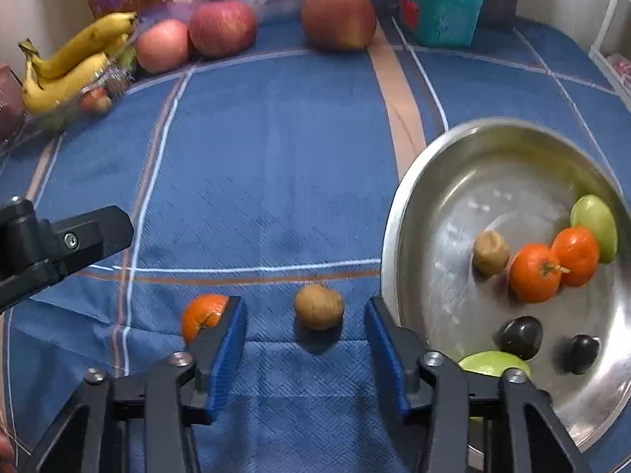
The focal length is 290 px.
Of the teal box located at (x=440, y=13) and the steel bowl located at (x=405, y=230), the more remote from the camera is the teal box.
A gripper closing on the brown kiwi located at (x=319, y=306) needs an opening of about 2.6 centimetres.
